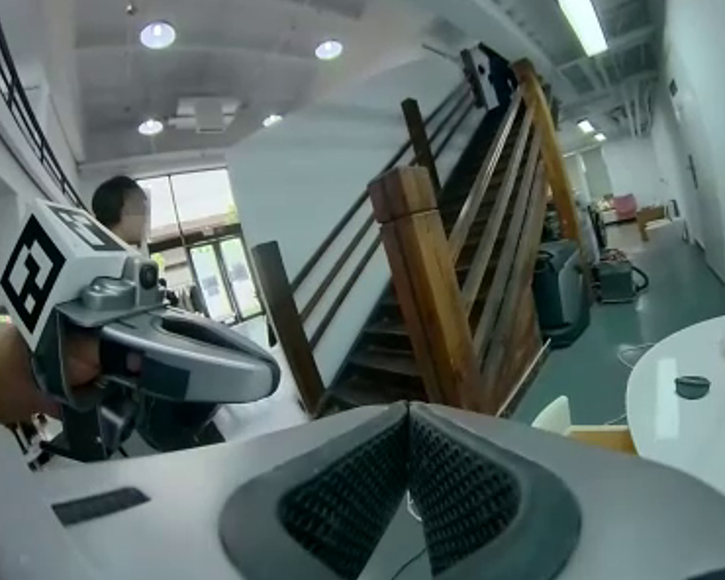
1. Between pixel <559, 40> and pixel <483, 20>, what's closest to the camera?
Of the two, pixel <559, 40> and pixel <483, 20>, the one nearest the camera is pixel <483, 20>.
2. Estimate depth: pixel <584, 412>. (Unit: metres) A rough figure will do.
The distance between the lens and pixel <584, 412> is 1.2 m.
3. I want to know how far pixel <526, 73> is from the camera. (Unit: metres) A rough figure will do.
Looking through the camera, pixel <526, 73> is about 1.9 m away.
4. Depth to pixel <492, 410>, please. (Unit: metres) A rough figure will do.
Pixel <492, 410> is at a depth of 1.3 m.
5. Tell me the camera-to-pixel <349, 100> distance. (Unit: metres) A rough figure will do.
From the viewpoint of this photo, pixel <349, 100> is 2.6 m away.
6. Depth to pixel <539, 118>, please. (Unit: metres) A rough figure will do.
Along the camera's viewing axis, pixel <539, 118> is 2.0 m out.
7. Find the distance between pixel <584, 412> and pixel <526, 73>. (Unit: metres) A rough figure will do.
Taking depth into account, pixel <584, 412> and pixel <526, 73> are 2.7 m apart.
